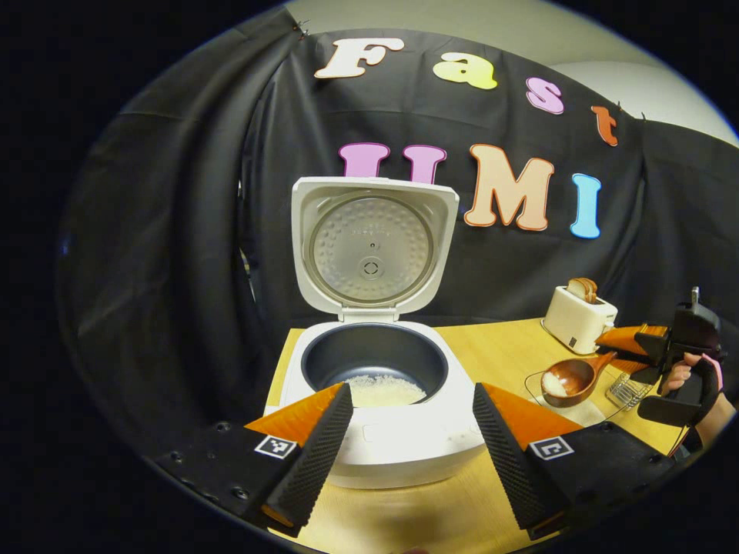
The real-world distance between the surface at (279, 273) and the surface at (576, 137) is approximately 1162 millimeters.
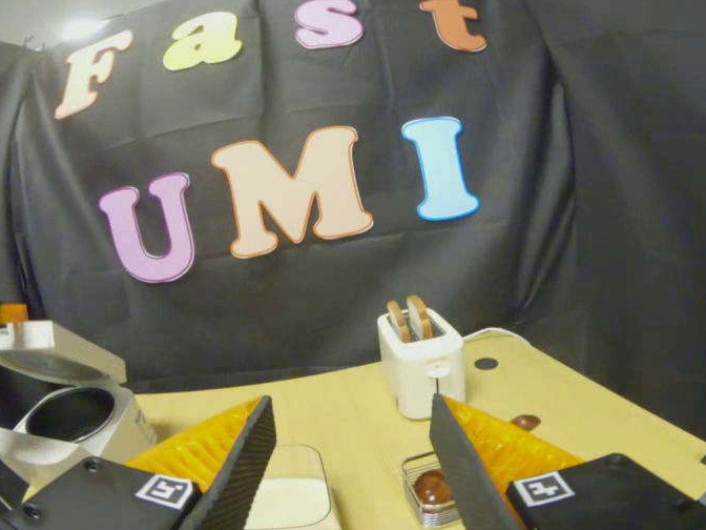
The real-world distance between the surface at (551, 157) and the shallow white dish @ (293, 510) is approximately 1141 millimeters.
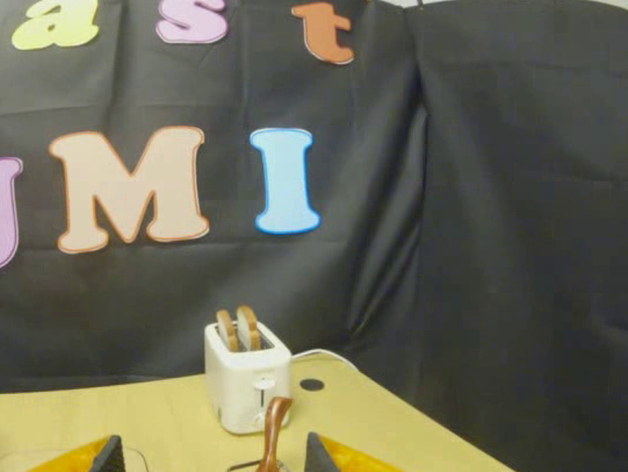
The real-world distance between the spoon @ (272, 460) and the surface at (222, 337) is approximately 309 millimeters.
